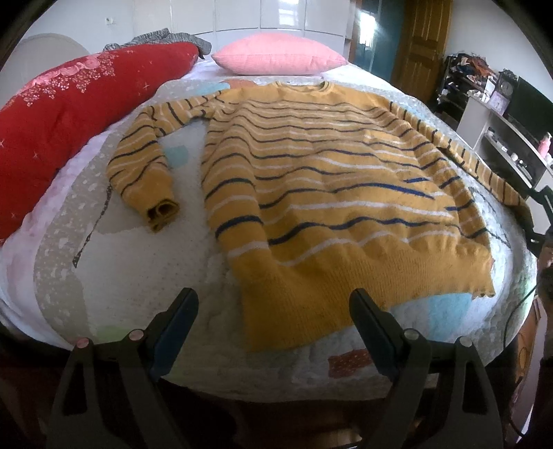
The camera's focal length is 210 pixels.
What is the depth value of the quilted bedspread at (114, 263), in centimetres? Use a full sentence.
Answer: The distance from the camera to the quilted bedspread at (114, 263) is 14.5 cm.
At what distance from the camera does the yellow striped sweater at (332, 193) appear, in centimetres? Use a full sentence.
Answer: Relative to the camera, the yellow striped sweater at (332, 193) sits at a depth of 18.0 cm.
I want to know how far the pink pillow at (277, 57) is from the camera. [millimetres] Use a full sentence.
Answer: The pink pillow at (277, 57) sits 475 mm from the camera.
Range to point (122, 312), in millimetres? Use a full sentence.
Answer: Relative to the camera, point (122, 312) sits at a depth of 125 mm.
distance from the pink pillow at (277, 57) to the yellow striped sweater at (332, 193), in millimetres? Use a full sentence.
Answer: The distance of the pink pillow at (277, 57) from the yellow striped sweater at (332, 193) is about 569 mm.
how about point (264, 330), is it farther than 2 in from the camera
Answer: yes
